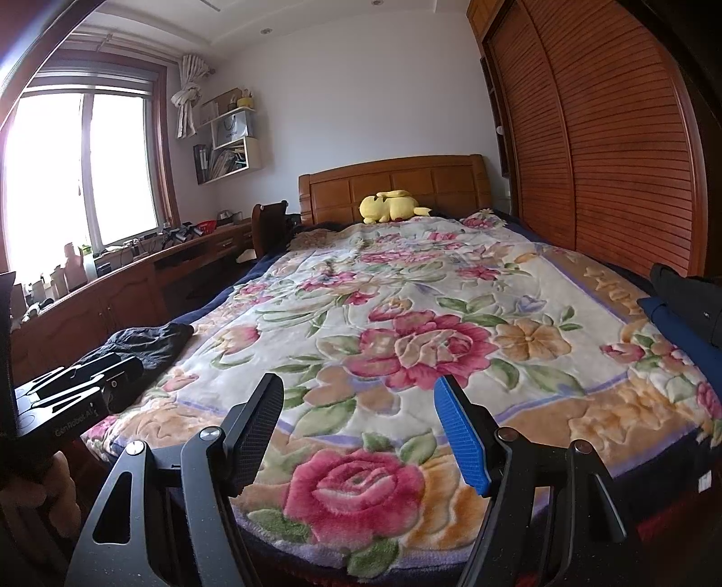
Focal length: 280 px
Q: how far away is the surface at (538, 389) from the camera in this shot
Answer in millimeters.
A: The depth is 315 mm.
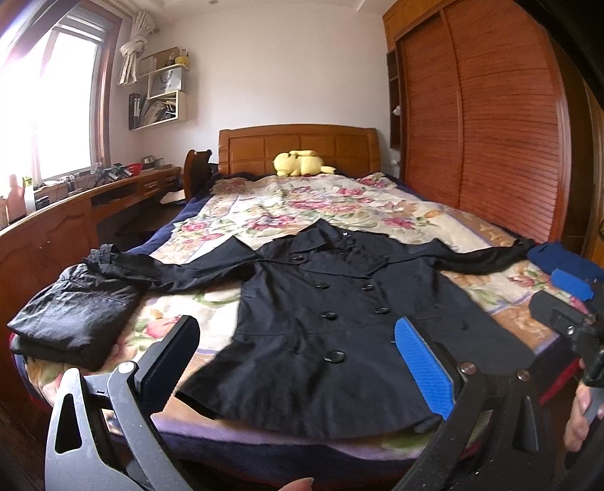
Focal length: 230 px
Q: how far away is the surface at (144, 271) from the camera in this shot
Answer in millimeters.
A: The depth is 470 mm.
